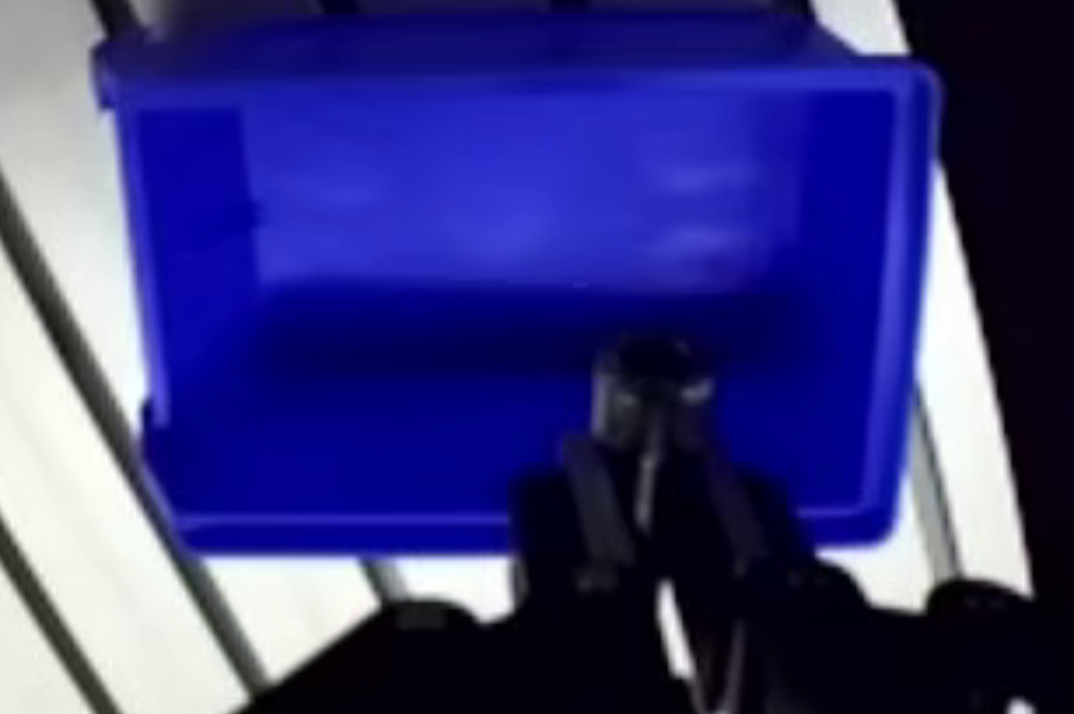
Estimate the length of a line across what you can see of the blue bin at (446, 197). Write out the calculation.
True size ≈ 16.9 cm
Edge pixels: (142, 290), (922, 275)
Size in pixels = √((922 - 142)² + (290 - 275)²) = 780 px
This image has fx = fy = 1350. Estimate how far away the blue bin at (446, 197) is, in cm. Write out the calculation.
Depth = focal length × true size / size in pixels = 1350 × 16.9 / 780 = 29.2 cm
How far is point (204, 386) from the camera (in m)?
0.321
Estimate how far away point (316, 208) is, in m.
0.326
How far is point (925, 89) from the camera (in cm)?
23.3
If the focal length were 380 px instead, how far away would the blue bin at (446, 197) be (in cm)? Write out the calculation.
Depth = focal length × true size / size in pixels = 380 × 16.9 / 780 = 8.2 cm
